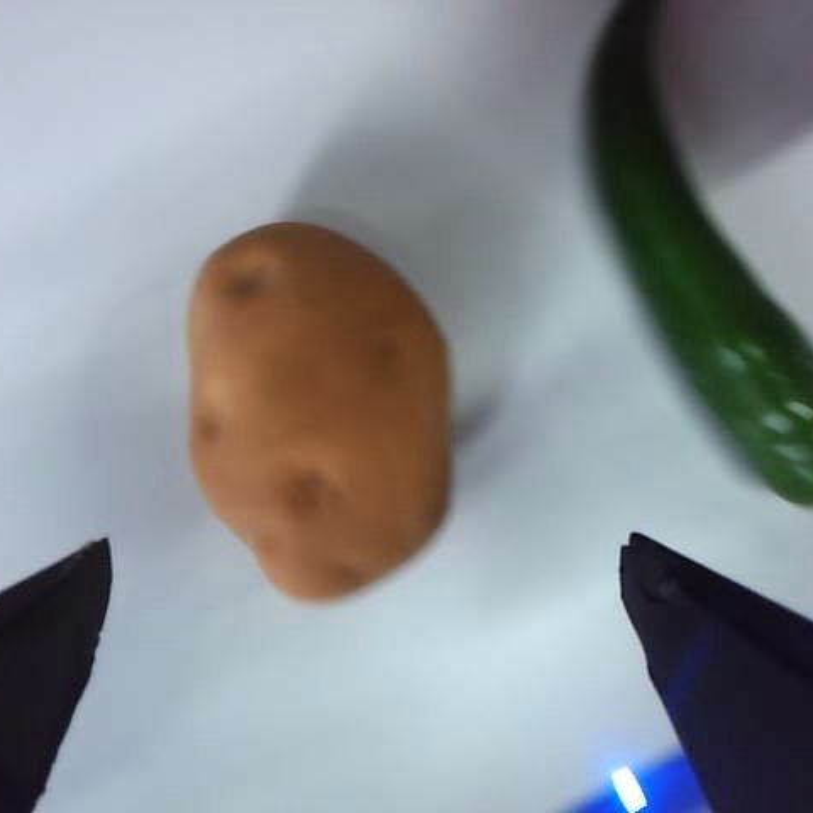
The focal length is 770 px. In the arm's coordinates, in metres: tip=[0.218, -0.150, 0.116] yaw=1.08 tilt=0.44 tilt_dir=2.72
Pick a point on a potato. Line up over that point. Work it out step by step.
Potato: pixel (319, 368)
Spot straight below the gripper: (373, 546)
Error right in the image ≈ -0.010 m
Error up in the image ≈ 0.037 m
Image right, in the arm's axes = (cos(yaw), sin(yaw)) = (cos(1.08), sin(1.08)) = (0.471, 0.882)
Image up, in the arm's axes = (-sin(yaw), cos(yaw)) = (-0.882, 0.471)
Move = error right * image right + error up * image up = -0.010 * (0.471, 0.882) + 0.037 * (-0.882, 0.471) = (-0.037, 0.009) m
Goal = tip + move = (0.218, -0.150) + (-0.037, 0.009) = (0.181, -0.141) m
Distance to move = sqrt((-0.037)^2 + 0.009^2) = 0.038 m
Lined up already (within 0.02 m)? 0.038 >= 0.02, so no
